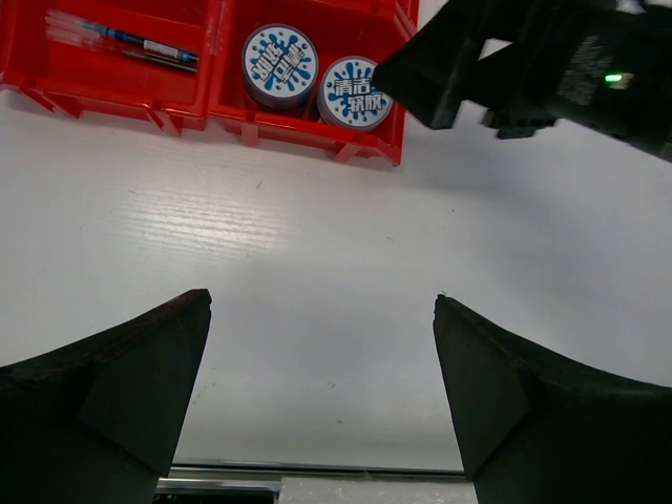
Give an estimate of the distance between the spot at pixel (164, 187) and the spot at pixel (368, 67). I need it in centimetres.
21.6 centimetres
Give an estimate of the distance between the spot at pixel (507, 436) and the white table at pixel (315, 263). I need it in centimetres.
33.8 centimetres
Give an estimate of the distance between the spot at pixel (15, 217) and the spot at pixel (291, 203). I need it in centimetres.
24.8 centimetres
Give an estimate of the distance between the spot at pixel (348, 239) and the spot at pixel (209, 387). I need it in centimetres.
19.9 centimetres
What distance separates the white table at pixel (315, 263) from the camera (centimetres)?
41.7 centimetres
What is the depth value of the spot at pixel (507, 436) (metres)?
0.084 metres
